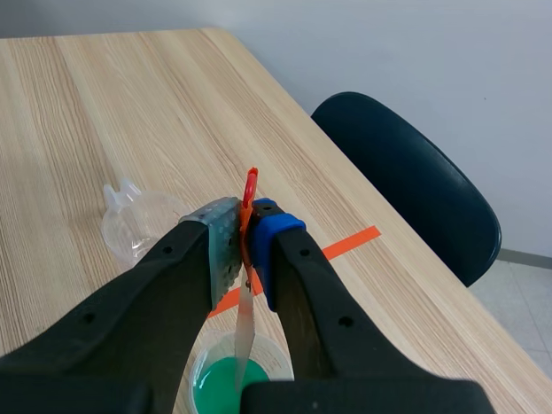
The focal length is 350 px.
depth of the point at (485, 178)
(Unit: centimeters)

About 117.6 centimeters

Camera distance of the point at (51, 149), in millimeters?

About 518 millimeters

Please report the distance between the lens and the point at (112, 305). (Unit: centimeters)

About 6.8 centimeters

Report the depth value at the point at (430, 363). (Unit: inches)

About 17.2 inches

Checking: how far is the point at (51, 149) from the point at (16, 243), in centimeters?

About 16.6 centimeters

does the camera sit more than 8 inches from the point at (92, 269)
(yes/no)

Yes

